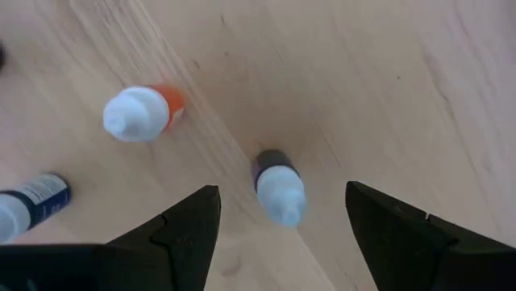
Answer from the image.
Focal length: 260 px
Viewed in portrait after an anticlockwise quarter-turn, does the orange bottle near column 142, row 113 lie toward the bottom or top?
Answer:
bottom
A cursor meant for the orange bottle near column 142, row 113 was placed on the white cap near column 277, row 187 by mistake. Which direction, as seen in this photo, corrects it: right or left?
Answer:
left
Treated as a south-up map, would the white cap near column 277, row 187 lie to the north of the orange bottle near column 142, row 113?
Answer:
yes
